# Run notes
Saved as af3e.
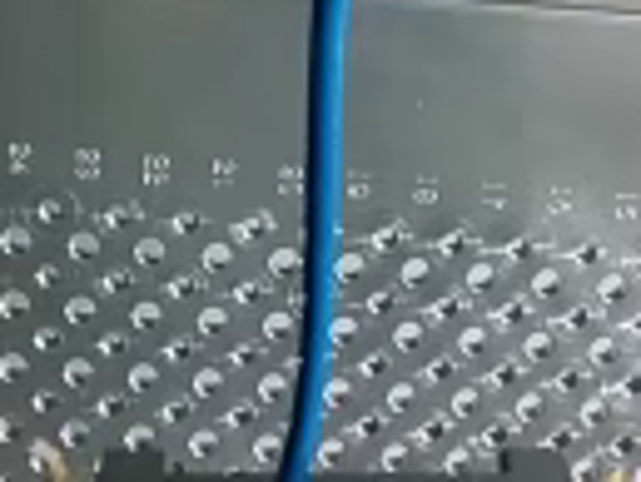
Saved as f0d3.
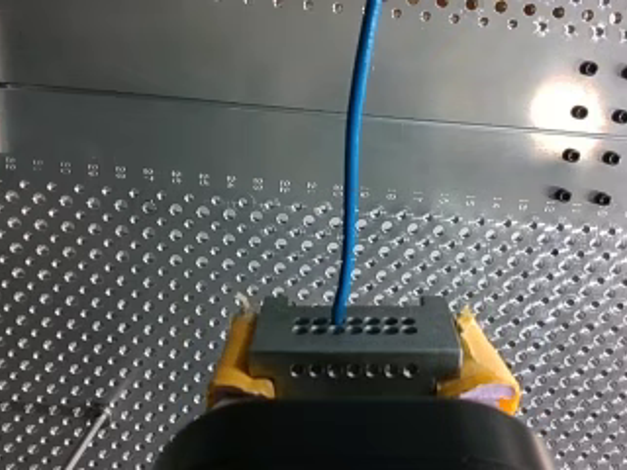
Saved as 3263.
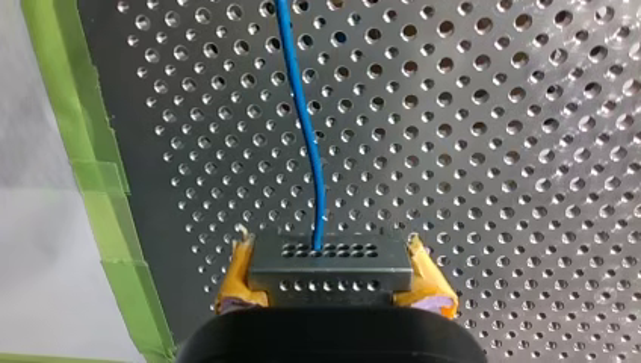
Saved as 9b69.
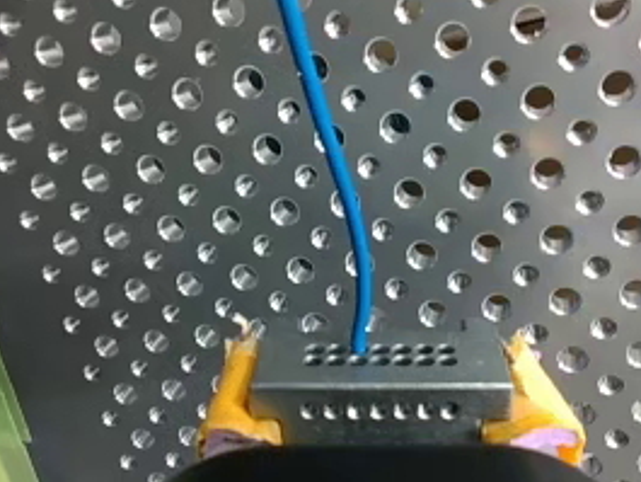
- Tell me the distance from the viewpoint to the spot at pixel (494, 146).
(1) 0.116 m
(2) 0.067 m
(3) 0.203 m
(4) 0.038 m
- 3
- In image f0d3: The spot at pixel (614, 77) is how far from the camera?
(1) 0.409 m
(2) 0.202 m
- 1
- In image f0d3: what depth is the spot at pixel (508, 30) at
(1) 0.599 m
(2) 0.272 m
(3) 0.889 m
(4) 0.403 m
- 4
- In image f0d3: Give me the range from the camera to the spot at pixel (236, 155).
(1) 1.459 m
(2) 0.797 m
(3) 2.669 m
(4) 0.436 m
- 4
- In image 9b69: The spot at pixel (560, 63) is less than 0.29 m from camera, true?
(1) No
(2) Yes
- 2
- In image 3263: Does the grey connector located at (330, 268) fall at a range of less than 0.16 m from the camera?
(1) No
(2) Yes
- 2
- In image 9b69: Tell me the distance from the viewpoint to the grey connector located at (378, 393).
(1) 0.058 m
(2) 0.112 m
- 2
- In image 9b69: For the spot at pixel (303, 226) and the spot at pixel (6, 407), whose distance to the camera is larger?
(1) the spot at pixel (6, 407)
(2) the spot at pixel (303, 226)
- 1
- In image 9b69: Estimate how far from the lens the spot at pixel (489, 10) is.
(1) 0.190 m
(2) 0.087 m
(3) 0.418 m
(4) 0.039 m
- 1
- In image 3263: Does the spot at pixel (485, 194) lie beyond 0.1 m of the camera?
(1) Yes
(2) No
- 1
